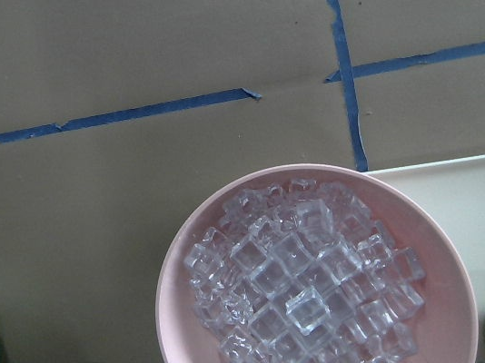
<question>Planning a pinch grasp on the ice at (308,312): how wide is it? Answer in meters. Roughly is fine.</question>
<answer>0.03 m.</answer>
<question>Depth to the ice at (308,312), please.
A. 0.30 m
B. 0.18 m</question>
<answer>A</answer>
